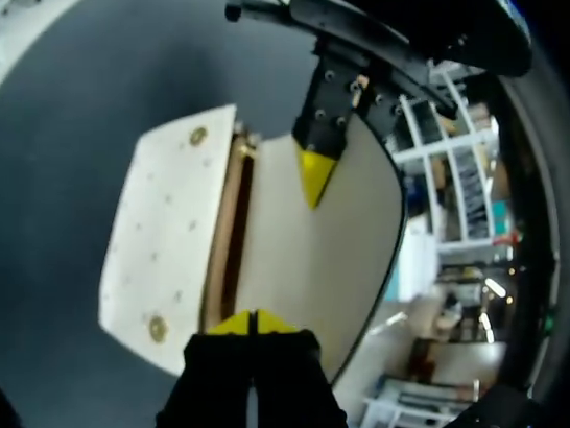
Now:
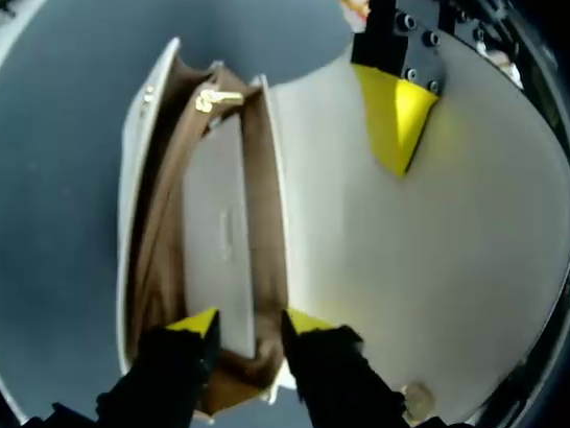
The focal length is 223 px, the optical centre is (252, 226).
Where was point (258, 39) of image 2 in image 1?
[238, 87]
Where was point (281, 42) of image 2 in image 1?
[257, 92]
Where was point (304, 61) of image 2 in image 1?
[274, 111]
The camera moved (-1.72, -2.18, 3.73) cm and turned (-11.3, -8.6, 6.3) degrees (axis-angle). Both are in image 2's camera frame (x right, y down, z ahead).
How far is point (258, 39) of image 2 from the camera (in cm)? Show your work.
Match in image 1: (238, 87)
Lens distortion: too large to triangulate
Depth ≈ 24.2 cm
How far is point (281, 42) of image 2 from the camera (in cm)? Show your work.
Match in image 1: (257, 92)
Lens distortion: too large to triangulate
Depth ≈ 26.1 cm
